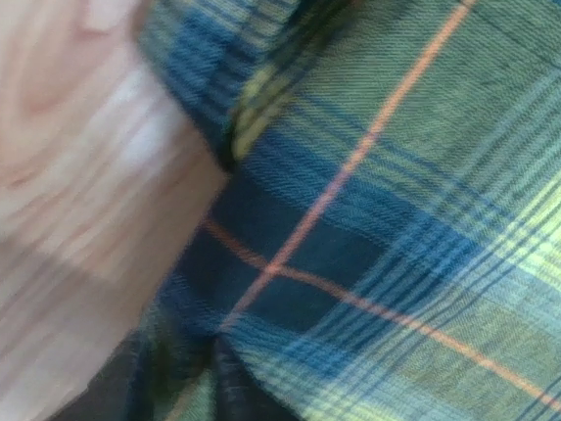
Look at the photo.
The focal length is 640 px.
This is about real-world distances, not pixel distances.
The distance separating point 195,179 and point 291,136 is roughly 0.026 m.
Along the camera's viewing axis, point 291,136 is 0.152 m out.
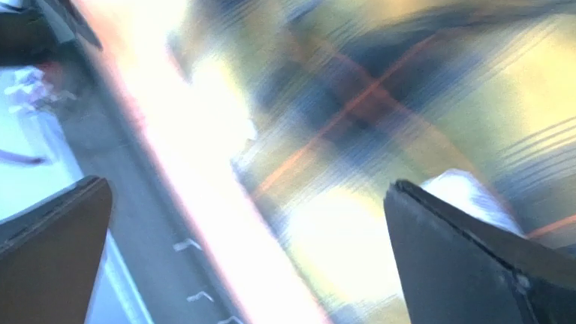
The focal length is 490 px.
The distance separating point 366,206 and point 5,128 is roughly 0.577 m.
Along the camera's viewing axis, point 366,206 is 0.287 m out.
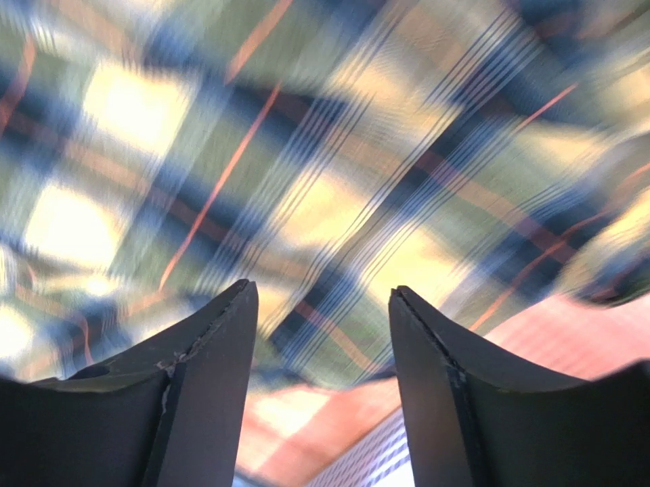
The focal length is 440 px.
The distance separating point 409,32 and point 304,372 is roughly 0.255 m.
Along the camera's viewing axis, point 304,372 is 0.351 m out.
